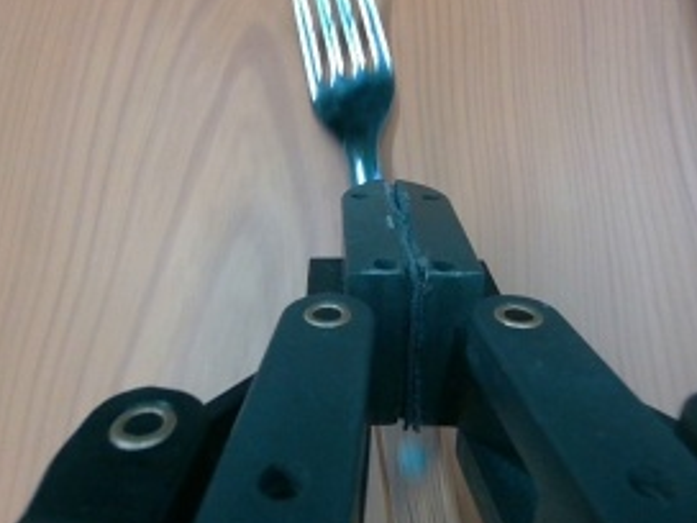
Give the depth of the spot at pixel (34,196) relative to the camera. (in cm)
Approx. 17.4 cm.
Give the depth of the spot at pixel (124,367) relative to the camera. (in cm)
Approx. 14.7 cm.
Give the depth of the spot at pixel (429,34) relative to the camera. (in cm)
Approx. 15.7 cm.
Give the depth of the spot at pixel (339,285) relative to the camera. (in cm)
Approx. 9.1 cm.
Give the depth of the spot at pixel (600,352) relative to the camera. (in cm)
Approx. 12.0 cm.
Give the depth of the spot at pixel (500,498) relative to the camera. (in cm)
Approx. 7.6 cm.
